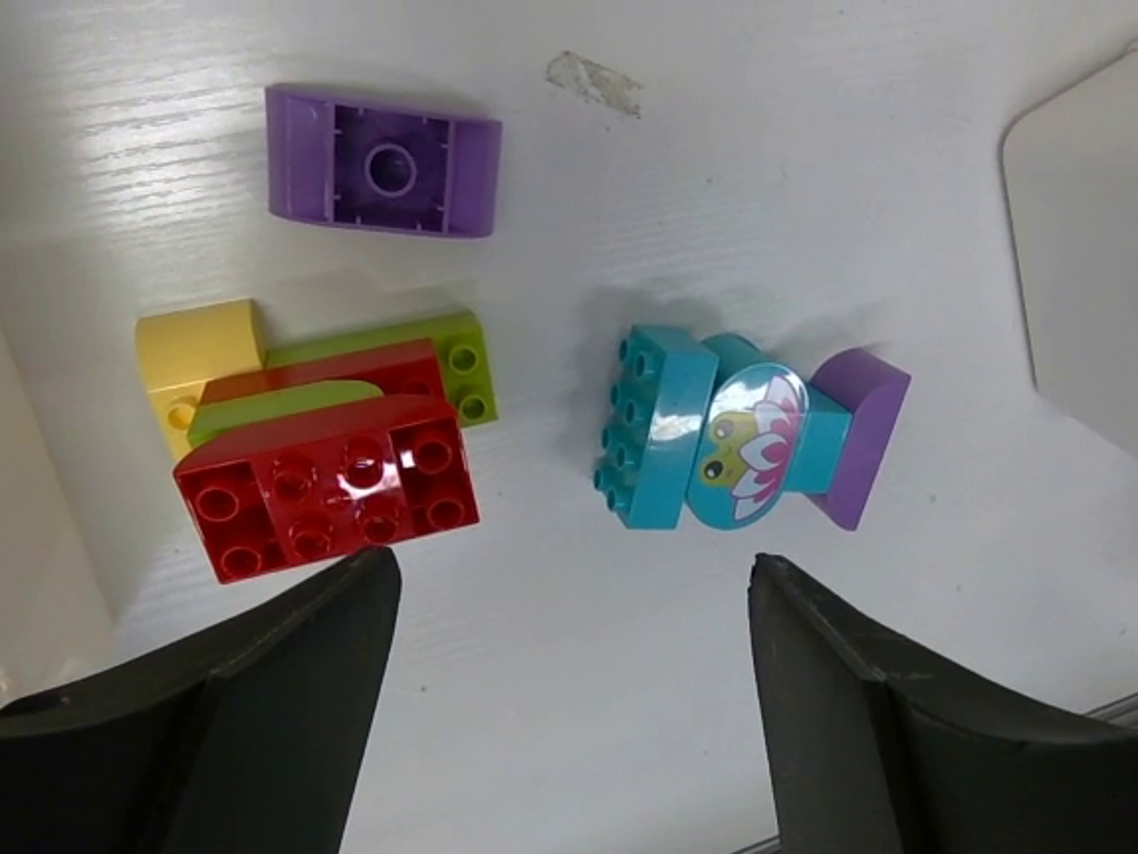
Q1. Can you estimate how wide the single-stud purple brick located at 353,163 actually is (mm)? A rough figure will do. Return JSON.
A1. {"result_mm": 31}

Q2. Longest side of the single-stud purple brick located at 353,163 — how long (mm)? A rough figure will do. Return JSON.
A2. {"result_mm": 60}

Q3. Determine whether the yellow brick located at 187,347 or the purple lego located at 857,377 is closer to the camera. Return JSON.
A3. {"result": "yellow brick"}

